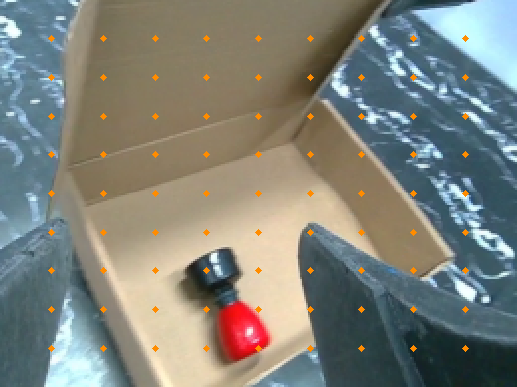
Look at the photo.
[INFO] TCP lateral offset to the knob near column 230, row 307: right 3 centimeters
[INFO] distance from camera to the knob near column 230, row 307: 35 centimeters
